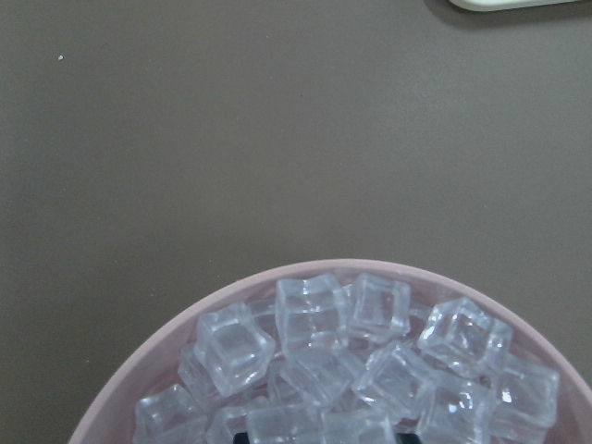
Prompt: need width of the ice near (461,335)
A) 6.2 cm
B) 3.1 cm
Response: B) 3.1 cm

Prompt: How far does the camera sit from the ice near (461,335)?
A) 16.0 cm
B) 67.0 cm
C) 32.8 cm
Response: A) 16.0 cm

